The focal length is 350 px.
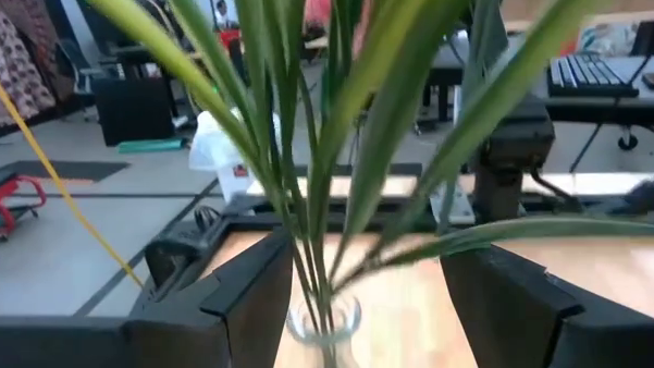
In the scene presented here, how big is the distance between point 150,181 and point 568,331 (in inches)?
129.36

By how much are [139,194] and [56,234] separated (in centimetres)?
60.1

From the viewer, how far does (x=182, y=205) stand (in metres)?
2.526

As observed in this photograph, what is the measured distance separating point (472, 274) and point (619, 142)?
3.441 meters

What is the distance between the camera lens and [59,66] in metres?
5.103

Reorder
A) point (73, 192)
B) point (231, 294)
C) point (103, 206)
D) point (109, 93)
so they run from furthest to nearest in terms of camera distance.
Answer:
point (109, 93), point (73, 192), point (103, 206), point (231, 294)

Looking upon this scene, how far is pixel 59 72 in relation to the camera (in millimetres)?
5144

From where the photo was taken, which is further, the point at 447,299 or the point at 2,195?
the point at 2,195

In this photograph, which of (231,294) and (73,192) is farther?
(73,192)

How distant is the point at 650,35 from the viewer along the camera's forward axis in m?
2.335

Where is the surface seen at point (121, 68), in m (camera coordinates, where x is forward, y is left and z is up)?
(3.692, 2.126, 1.199)

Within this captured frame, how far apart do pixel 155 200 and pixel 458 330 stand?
8.894 ft

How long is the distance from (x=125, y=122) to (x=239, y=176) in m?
2.192

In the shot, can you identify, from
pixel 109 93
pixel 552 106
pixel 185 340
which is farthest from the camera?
pixel 109 93

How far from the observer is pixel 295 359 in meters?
0.303

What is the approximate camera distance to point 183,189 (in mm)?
2758

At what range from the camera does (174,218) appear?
236.5cm

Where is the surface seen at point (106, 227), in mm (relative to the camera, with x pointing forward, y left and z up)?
(2335, 1449, -282)

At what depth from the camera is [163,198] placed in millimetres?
2666

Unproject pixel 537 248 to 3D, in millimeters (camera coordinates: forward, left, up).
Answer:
(407, -249, -77)

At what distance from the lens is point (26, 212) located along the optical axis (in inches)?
102.81

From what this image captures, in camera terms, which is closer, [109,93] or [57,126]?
[109,93]

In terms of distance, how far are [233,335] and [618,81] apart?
0.945 m
